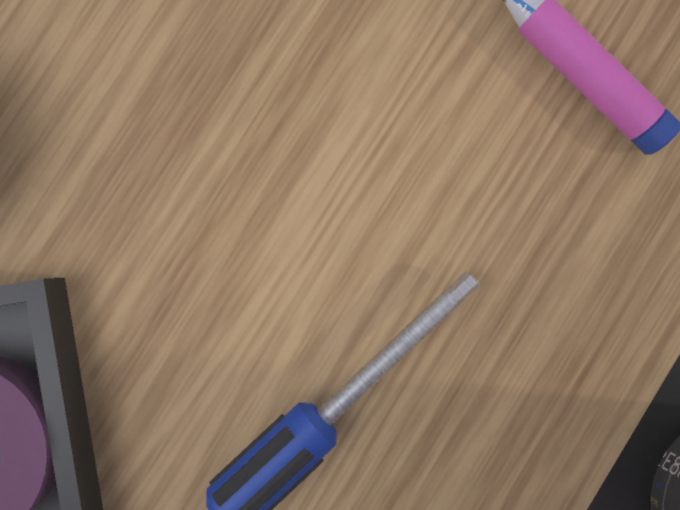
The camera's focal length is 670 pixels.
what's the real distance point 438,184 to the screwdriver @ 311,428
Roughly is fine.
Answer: 10 centimetres.
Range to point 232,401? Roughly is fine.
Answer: 24 centimetres.
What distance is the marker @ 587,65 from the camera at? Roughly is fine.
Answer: 24 centimetres.
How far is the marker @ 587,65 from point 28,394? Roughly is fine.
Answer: 22 centimetres.
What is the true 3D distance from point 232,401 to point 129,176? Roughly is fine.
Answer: 9 centimetres.
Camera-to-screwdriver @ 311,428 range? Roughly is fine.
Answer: 22 centimetres.
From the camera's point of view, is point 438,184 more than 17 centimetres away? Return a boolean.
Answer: True
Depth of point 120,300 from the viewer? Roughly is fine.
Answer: 24 centimetres.
